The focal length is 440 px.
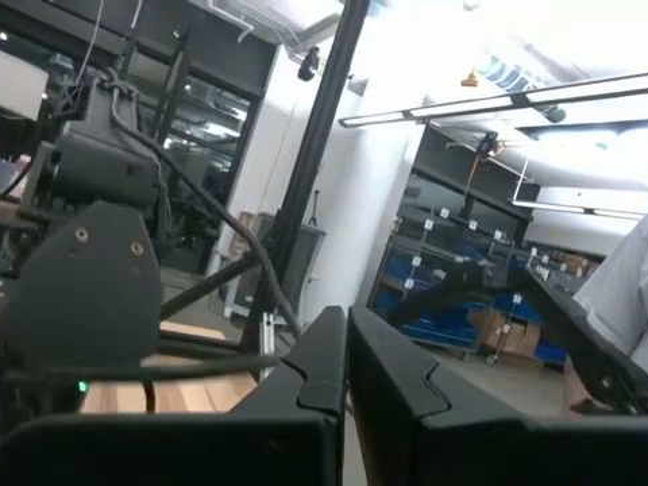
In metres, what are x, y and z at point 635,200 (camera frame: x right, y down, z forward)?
(3.150, -0.430, 4.451)

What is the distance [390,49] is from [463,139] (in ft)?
5.26

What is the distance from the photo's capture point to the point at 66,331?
177 mm

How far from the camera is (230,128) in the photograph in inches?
180.58

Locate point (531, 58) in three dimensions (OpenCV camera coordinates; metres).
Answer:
(1.501, -1.335, 3.187)

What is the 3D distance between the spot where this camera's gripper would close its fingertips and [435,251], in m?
4.96

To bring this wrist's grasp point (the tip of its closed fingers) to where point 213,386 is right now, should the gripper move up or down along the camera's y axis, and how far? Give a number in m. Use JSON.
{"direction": "down", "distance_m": 0.205}

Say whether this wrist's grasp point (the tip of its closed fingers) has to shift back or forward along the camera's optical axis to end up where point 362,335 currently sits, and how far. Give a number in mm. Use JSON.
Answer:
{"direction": "back", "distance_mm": 21}

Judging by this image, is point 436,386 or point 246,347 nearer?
point 436,386

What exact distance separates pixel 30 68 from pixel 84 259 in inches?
87.14

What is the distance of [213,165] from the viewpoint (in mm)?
4577

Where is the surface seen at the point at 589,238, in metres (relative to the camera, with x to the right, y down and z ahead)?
(2.833, -0.050, 4.694)

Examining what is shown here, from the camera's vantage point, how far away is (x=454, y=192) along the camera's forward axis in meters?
4.99

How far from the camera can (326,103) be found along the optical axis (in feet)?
2.53

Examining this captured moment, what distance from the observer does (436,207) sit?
495.3cm

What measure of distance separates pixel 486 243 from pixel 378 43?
254.6 cm

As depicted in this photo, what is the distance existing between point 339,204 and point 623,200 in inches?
115.90

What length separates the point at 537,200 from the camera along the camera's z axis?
508.0 centimetres

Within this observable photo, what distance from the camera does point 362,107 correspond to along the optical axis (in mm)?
4150

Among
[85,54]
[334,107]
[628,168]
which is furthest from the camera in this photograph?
[628,168]

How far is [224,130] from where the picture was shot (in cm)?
457.9

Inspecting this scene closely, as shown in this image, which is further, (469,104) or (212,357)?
(469,104)

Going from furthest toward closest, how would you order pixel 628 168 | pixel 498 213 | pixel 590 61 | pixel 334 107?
pixel 498 213, pixel 628 168, pixel 590 61, pixel 334 107

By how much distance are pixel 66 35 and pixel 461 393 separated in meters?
4.40

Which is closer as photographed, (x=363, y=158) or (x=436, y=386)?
(x=436, y=386)

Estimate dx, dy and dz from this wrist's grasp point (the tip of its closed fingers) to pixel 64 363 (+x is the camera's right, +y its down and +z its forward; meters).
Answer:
(-0.113, 0.029, 0.064)

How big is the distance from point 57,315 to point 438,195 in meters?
5.01
